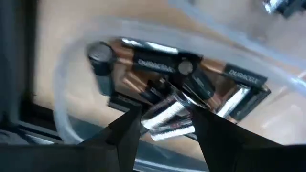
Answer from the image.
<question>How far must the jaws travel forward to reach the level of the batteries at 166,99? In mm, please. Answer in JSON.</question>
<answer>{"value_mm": 5}</answer>
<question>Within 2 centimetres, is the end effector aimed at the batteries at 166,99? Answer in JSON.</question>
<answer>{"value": true}</answer>
